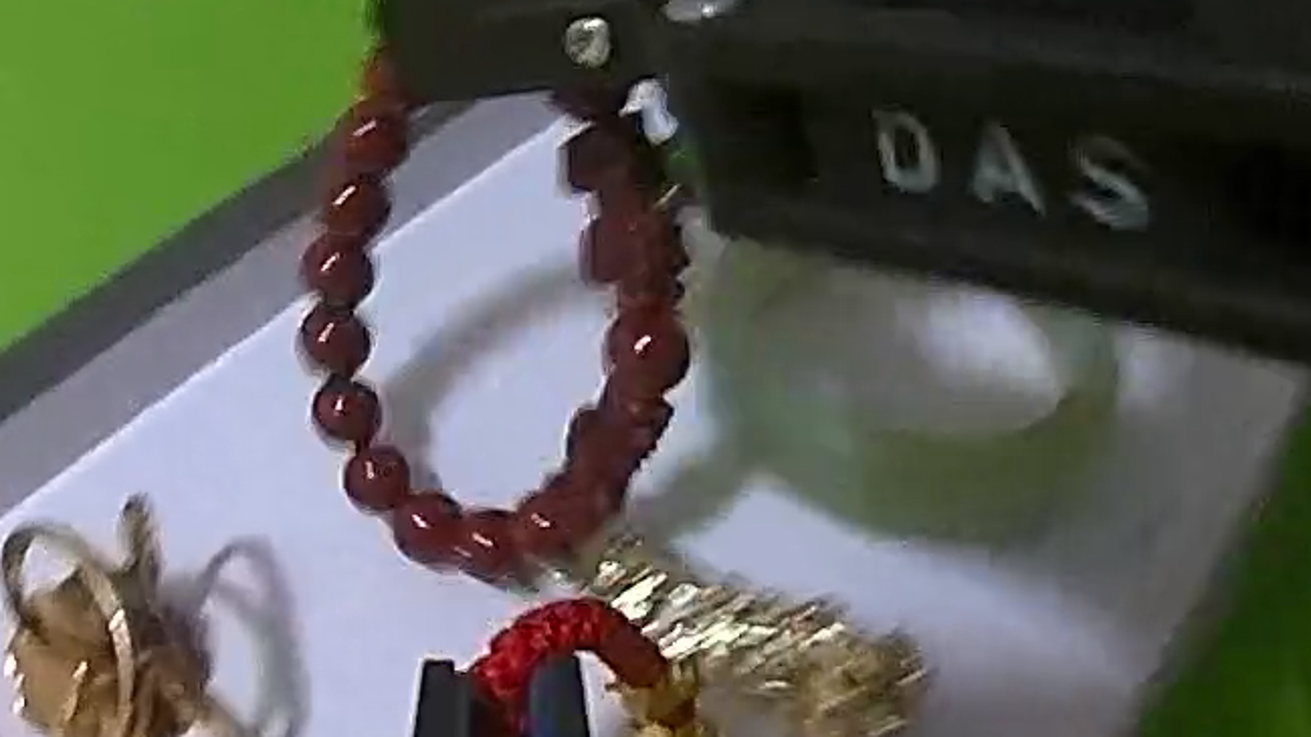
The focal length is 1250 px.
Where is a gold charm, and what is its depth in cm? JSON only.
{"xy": [849, 685], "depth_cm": 17.8}
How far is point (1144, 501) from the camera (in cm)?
20.3
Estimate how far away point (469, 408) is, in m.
0.224
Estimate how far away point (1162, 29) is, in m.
0.062
